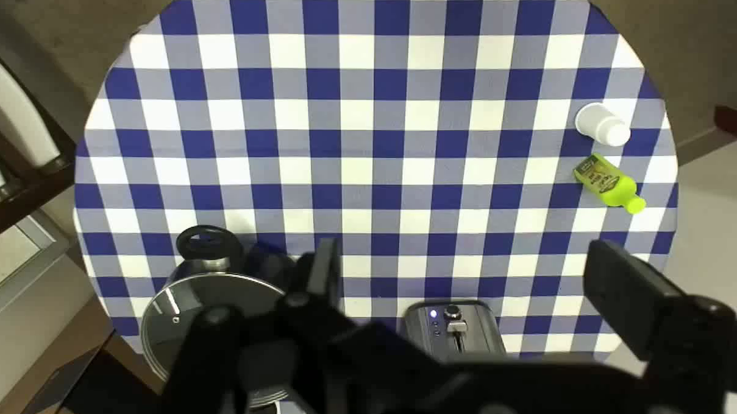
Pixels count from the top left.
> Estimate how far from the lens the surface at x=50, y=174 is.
About 909 millimeters from the camera.
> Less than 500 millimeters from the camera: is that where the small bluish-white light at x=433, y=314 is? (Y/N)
N
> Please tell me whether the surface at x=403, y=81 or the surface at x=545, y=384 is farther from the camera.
The surface at x=403, y=81 is the farther one.
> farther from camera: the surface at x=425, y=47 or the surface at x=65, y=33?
The more distant is the surface at x=65, y=33.
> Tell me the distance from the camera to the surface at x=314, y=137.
That's 614 millimeters.
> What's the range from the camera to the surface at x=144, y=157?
Roughly 628 millimeters.
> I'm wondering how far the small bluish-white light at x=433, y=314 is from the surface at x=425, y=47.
388 millimeters
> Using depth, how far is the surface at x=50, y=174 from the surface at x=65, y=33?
approx 483 millimeters
